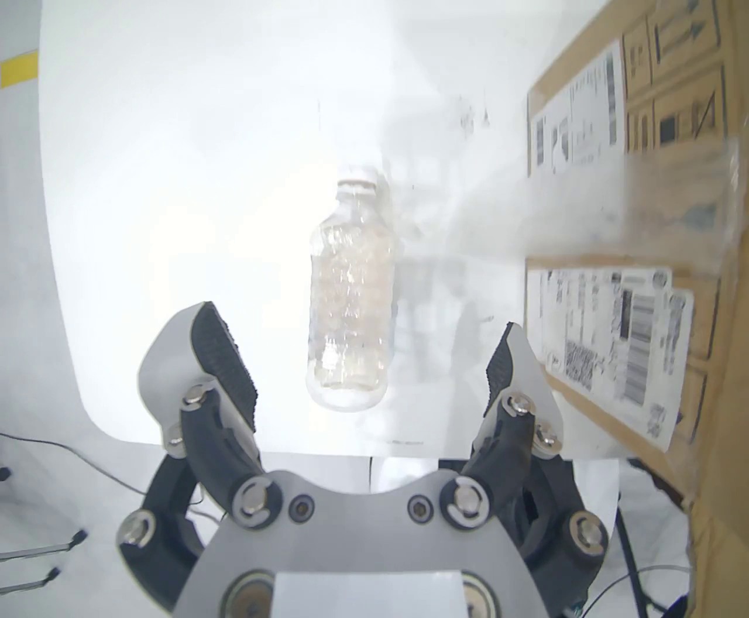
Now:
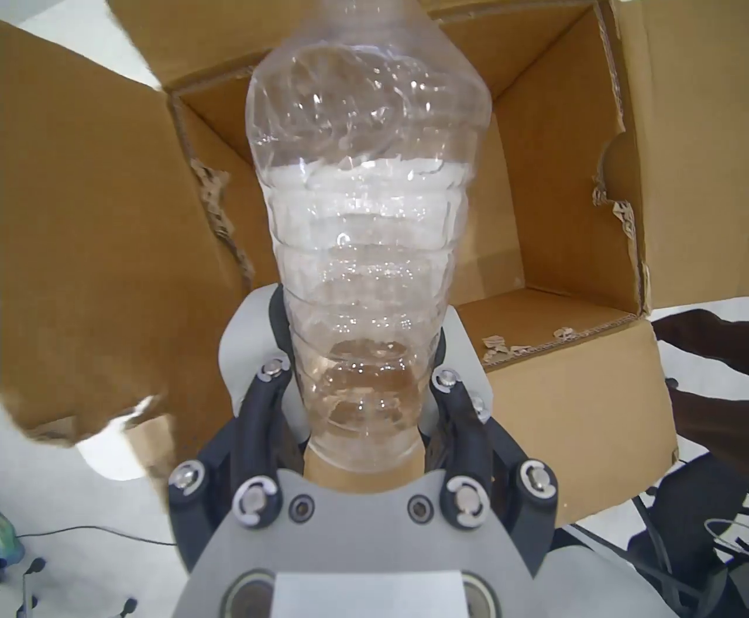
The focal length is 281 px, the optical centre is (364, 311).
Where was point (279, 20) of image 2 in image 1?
out of view
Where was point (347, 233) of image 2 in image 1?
moved
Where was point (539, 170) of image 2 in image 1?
out of view
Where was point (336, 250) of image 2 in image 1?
moved
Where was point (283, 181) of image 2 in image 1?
moved
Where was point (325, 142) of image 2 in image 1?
moved
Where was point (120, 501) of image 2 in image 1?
[98, 430]
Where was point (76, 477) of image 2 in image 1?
[62, 390]
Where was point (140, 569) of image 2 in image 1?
[95, 503]
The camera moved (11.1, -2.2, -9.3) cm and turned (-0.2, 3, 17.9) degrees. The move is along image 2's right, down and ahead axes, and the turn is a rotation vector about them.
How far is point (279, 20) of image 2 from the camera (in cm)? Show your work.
In image 1: out of view, so can't triangulate
Depth ≈ 15.0 cm
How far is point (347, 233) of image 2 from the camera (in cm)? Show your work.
In image 1: it moved, so can't triangulate
Depth ≈ 7.8 cm
